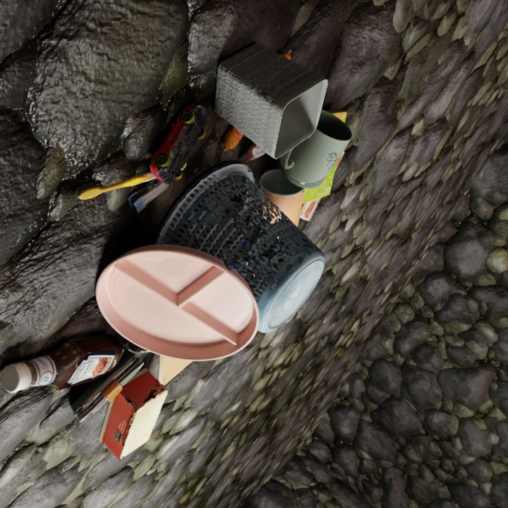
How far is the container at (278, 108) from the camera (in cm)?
81.7
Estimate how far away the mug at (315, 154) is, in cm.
102.5
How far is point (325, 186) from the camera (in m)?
1.207
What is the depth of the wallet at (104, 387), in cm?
102.7
